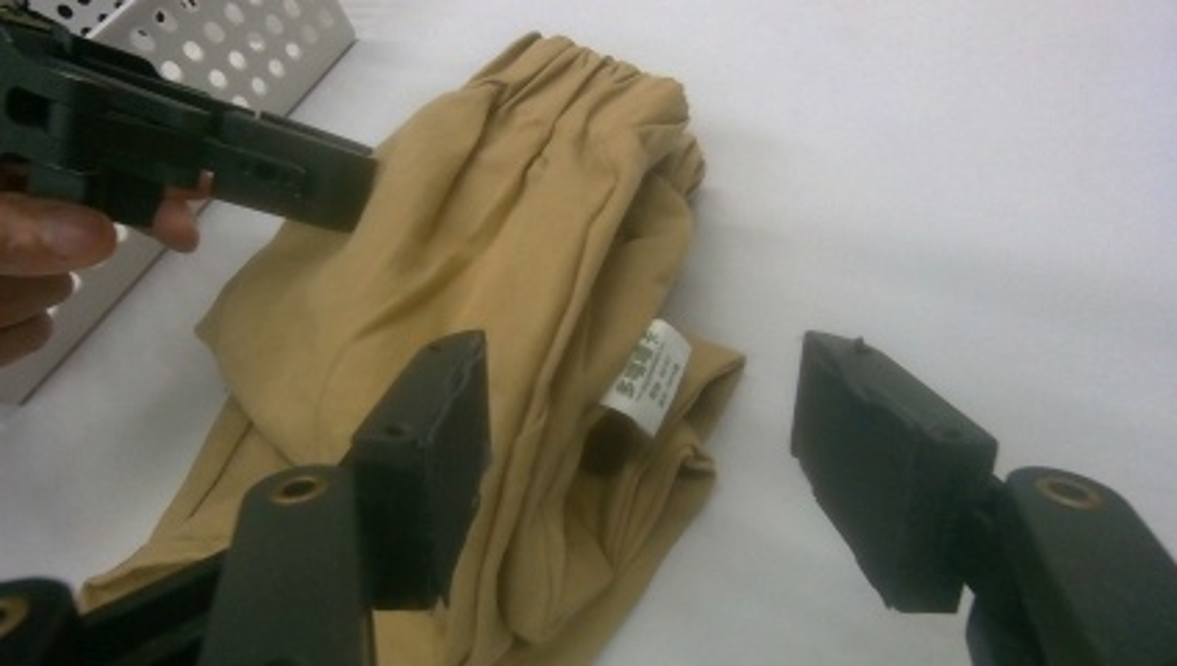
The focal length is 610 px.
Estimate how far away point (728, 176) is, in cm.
22.0
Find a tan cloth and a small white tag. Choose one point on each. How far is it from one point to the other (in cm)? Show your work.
Tan cloth: pixel (520, 240), depth: about 16.6 cm
Small white tag: pixel (639, 395), depth: about 14.8 cm
Difference in the image plane: about 5.1 cm
Depth difference = 16.6 - 14.8 = 1.8 cm
Distance = sqrt(difference in the image plane^2 + depth difference^2) = sqrt(5.1^2 + 1.8^2) = 5.4 cm
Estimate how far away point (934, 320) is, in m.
0.168
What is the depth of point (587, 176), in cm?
17.0
